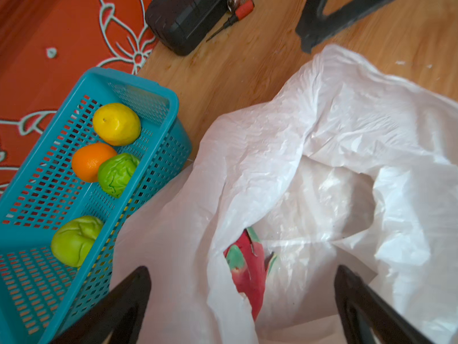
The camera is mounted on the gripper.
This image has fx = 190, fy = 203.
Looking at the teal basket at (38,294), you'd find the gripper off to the right in this shot.
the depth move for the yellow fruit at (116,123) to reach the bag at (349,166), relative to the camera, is closer
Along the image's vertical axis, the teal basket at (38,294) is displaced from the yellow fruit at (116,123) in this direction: down.
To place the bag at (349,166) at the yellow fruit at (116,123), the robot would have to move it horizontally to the left in the image.
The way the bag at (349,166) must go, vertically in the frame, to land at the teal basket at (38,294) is down.
